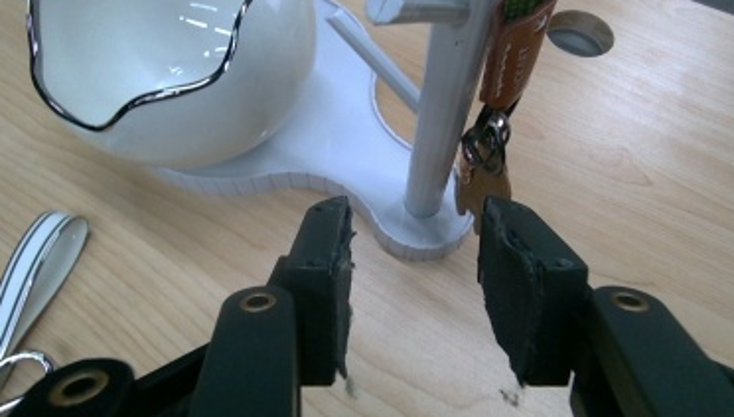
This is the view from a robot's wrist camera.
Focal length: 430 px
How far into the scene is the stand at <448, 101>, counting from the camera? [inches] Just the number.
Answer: 6.0
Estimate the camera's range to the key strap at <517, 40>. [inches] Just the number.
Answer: 4.6
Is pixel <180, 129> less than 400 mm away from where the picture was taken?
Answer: yes
